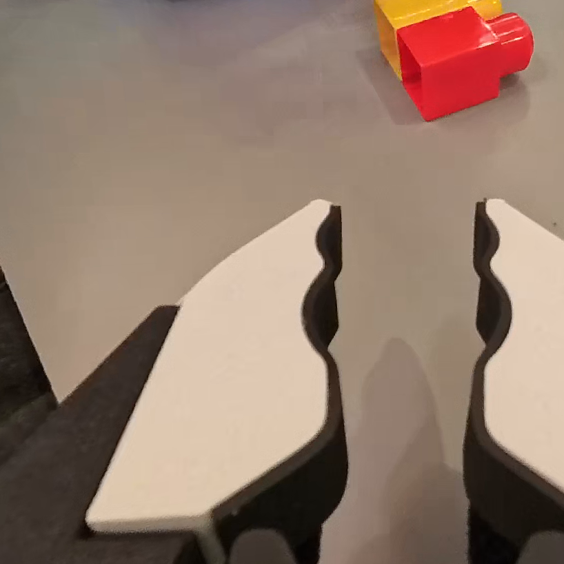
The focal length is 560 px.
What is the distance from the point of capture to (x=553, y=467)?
0.206 ft

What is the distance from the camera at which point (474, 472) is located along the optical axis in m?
0.072

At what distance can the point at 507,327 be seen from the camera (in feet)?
0.272

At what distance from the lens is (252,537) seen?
6.4 centimetres

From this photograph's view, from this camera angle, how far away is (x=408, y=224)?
22.1 centimetres

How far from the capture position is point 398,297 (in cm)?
20.5

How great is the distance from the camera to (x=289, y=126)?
10.67 inches

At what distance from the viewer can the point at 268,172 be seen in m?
0.259

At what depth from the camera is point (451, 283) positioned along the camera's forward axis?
0.200m
